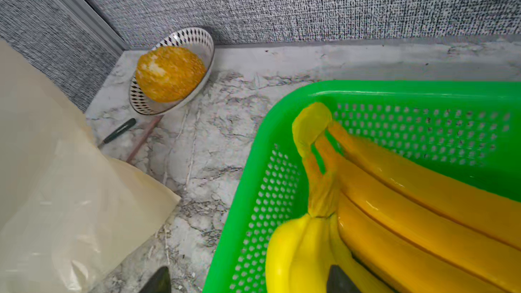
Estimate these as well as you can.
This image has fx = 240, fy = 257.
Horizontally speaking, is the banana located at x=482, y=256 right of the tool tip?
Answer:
Yes.
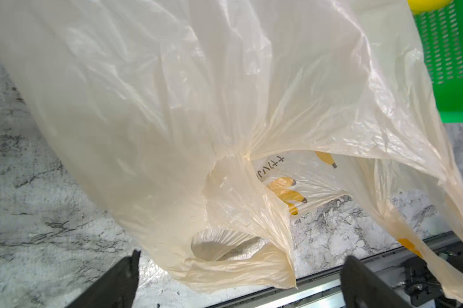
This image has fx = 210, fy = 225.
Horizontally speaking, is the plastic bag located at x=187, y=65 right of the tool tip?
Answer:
No.
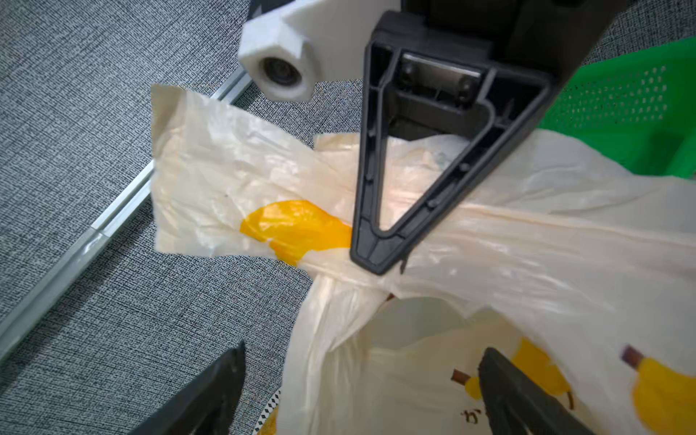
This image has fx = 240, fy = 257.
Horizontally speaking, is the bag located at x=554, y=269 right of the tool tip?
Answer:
Yes.
